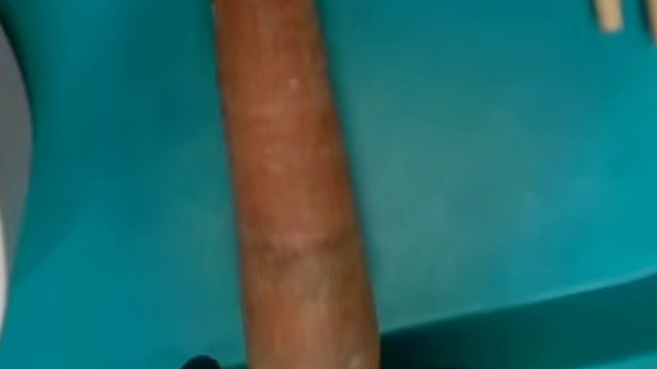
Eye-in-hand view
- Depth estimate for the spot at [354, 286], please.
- about 14.8 centimeters
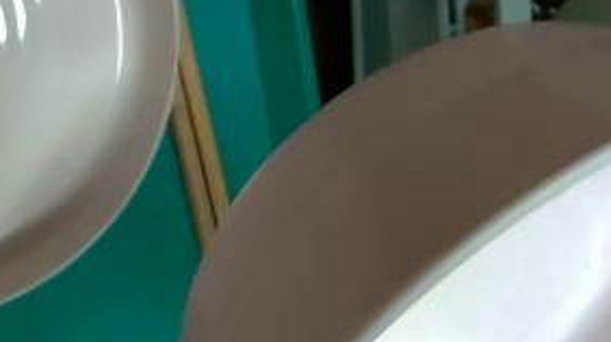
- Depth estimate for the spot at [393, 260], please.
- about 6.7 centimeters
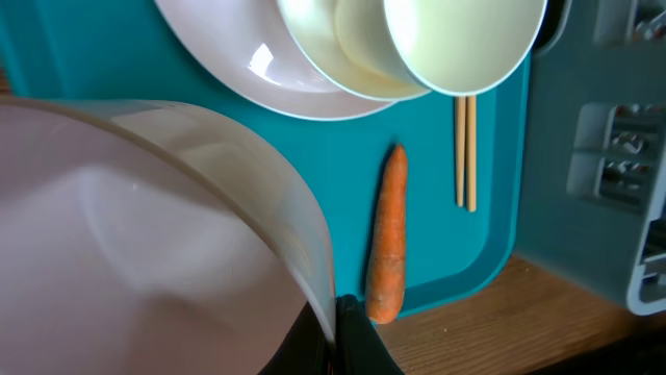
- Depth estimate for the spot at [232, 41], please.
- about 18.6 centimeters
